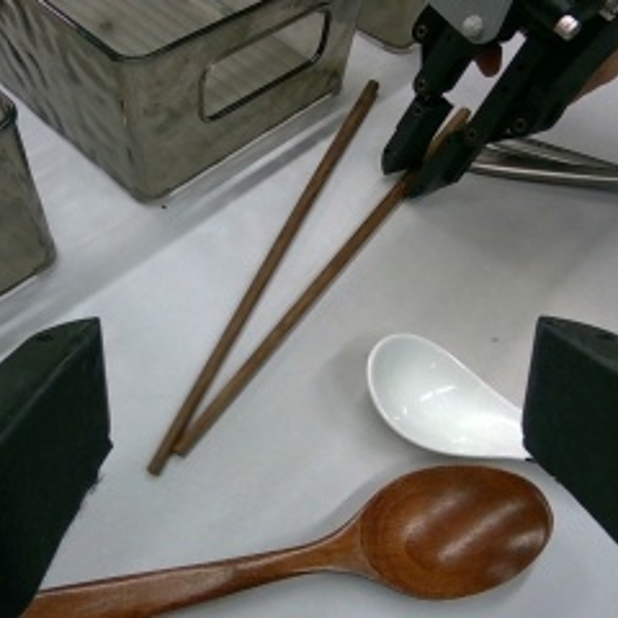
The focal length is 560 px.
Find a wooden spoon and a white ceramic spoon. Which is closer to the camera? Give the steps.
Wooden spoon: at (446, 529), depth ≈ 18.4 cm
White ceramic spoon: at (436, 397), depth ≈ 21.1 cm
Depths: 18.4 < 21.1
Closer: wooden spoon
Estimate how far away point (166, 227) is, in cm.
25.8
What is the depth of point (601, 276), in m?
0.268
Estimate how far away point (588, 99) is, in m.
0.347
